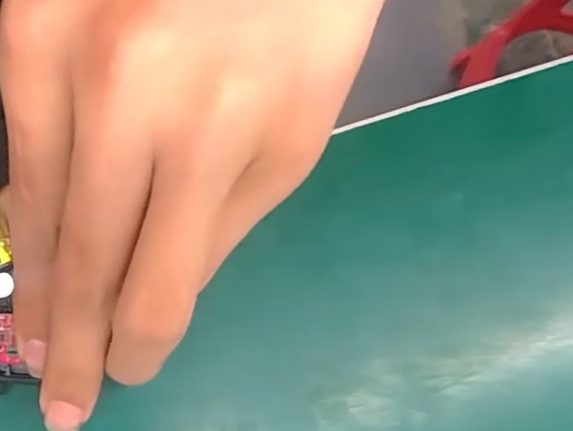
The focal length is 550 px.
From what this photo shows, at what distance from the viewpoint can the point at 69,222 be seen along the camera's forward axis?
0.11 metres

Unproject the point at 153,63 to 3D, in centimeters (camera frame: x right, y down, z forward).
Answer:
(-2.4, -2.7, 10.0)

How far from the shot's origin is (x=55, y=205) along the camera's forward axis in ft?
0.38

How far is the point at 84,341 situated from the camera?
0.393 feet

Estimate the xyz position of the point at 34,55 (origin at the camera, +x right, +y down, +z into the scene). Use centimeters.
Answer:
(-4.8, -3.1, 10.3)

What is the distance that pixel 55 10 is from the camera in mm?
102

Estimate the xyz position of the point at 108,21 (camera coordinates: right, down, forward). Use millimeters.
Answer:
(-32, -34, 100)

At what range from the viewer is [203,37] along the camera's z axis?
4.13 inches

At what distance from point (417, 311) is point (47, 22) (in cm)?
13.3

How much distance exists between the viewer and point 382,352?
176 mm

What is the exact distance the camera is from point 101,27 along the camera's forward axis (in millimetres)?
101

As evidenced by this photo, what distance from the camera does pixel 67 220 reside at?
11.3 cm

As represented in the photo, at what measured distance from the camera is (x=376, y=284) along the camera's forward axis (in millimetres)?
184
